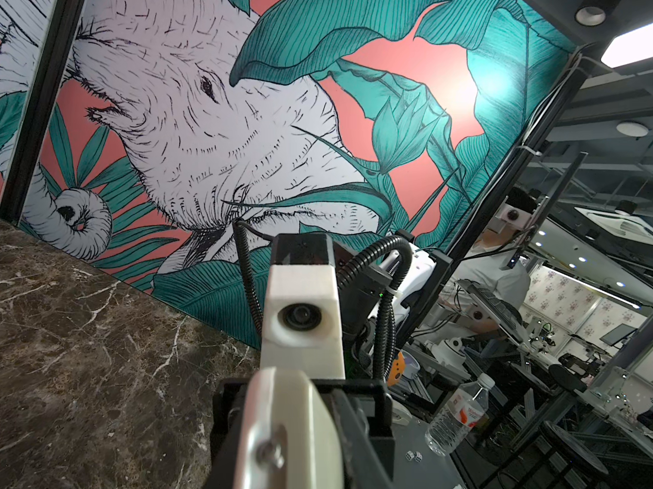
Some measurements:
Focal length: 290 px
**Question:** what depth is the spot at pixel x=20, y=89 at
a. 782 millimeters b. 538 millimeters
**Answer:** b

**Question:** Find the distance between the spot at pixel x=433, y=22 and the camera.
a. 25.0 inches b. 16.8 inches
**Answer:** a

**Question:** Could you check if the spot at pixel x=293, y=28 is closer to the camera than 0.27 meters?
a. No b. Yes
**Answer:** a

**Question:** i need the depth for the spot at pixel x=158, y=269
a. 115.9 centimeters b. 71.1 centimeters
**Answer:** b

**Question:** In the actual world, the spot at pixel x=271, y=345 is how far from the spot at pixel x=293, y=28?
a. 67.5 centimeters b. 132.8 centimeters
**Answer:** a

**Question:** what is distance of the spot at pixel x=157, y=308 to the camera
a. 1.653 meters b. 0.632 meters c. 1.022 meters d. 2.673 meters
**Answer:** b

